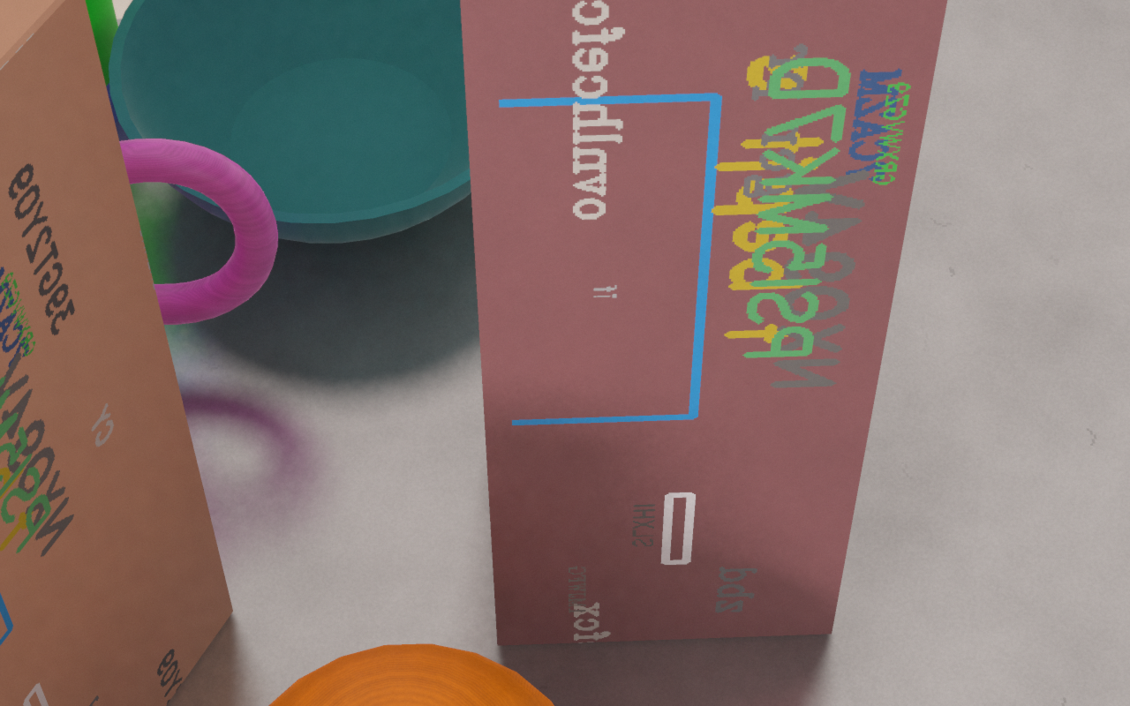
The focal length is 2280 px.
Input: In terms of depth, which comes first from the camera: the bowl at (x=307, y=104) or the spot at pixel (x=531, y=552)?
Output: I'd say the spot at pixel (x=531, y=552).
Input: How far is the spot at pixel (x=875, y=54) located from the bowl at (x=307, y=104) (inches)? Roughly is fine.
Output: Close to 11 in.
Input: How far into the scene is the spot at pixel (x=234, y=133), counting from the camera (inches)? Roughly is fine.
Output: Close to 24 in.
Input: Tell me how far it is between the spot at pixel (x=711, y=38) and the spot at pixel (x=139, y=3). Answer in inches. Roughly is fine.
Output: Estimated: 11 in.
